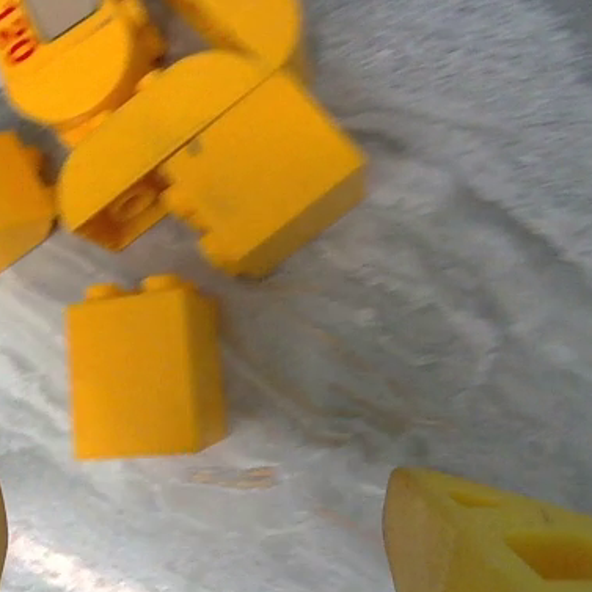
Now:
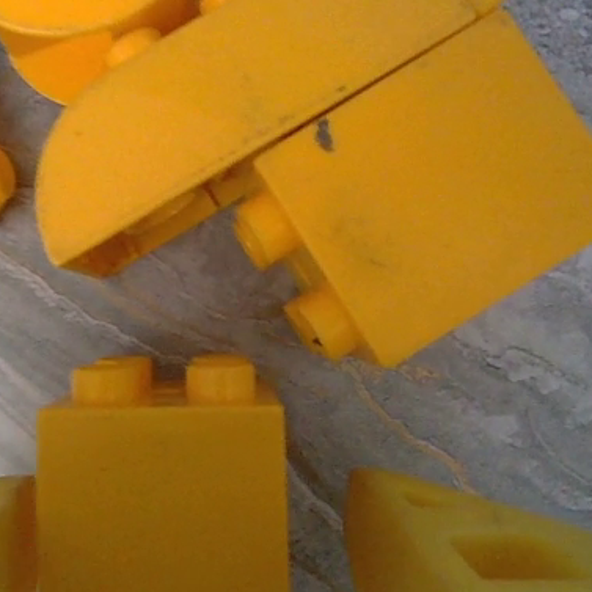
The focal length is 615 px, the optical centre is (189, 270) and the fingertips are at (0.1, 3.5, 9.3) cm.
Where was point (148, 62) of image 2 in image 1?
[107, 124]
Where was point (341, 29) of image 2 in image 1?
[200, 92]
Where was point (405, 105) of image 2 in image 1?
[236, 125]
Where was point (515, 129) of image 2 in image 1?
[293, 129]
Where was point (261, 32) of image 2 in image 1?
[161, 100]
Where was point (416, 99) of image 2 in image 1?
[241, 121]
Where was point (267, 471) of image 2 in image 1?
[174, 324]
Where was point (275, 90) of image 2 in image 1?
[169, 128]
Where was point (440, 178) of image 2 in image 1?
[257, 160]
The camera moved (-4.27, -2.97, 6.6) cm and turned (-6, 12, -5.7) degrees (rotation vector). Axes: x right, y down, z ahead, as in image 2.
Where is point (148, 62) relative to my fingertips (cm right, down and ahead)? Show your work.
In image 1: (107, 124)
Lens distortion: small
With the camera's turn undone = (107, 124) rotated by (6, -12, 5.7) degrees = (-15, 30)
Parallax in x = -15 - 148 = -163 px
Pixels from centre = -15 - 189 = -204 px
Depth = (focal length * move right - pixels from centre * move ahead) / parallax = (615 * (-4.27) - (-204) * 6.6) / (-163) = (-2626.05 - (-1346.4)) / (-163) = -1279.65 / (-163) = 7.9 cm
Right of the camera = (x - centre x) * depth / focal length = (148 - 189) * 7.9 / 615 = -0.5 cm
Down from the camera = (y - centre y) * depth / focal length = (62 - 270) * 7.9 / 615 = -2.7 cm
Offset = (right, down, depth) - fingertips = (-0.5, -2.7, 7.9) - (0.1, 3.5, 9.3) = (-0.6, -6.2, -1.4) cm
Is that point where the fingertips would close? no
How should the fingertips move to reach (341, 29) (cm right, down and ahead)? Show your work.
In image 1: (200, 92)
Lens distortion: small
With the camera's turn undone = (200, 92) rotated by (6, -12, 5.7) degrees = (90, 12)
Parallax in x = 90 - 341 = -251 px
Pixels from centre = 90 - 189 = -99 px
Depth = (focal length * move right - pixels from centre * move ahead) / parallax = (615 * (-4.27) - (-99) * 6.6) / (-251) = (-2626.05 - (-653.4)) / (-251) = -1972.65 / (-251) = 7.9 cm
Right of the camera = (x - centre x) * depth / focal length = (341 - 189) * 7.9 / 615 = 2.0 cm
Down from the camera = (y - centre y) * depth / focal length = (29 - 270) * 7.9 / 615 = -3.1 cm
Offset = (right, down, depth) - fingertips = (2.0, -3.1, 7.9) - (0.1, 3.5, 9.3) = (1.9, -6.6, -1.4) cm
Is that point where the fingertips would close? no
